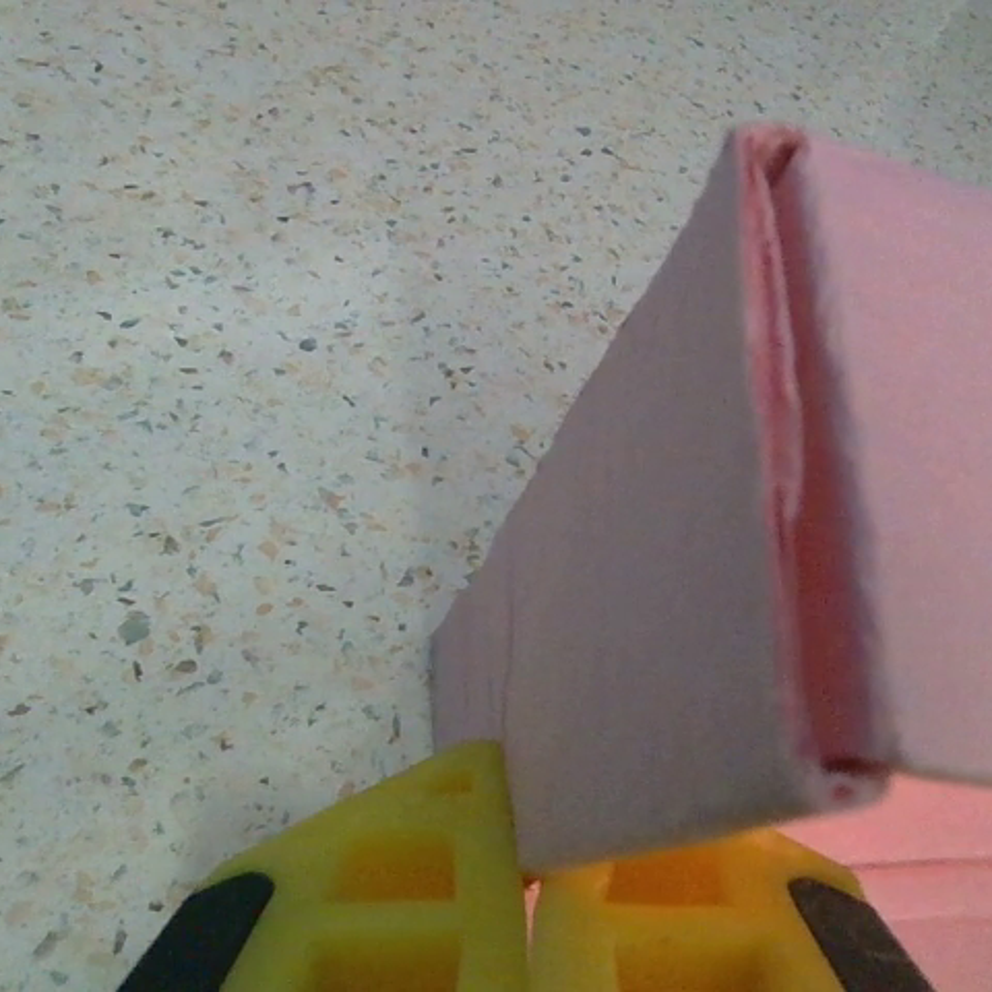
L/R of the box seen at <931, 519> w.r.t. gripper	right
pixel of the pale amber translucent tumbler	no pale amber translucent tumbler in this image
